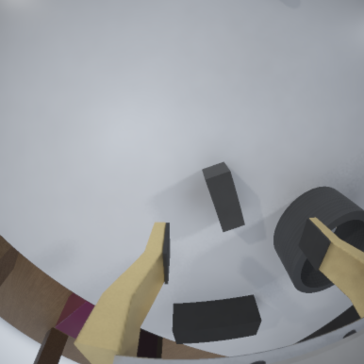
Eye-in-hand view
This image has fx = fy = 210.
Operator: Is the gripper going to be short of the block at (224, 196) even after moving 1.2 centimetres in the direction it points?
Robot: Yes.
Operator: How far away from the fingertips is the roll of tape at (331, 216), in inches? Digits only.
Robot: 3.0
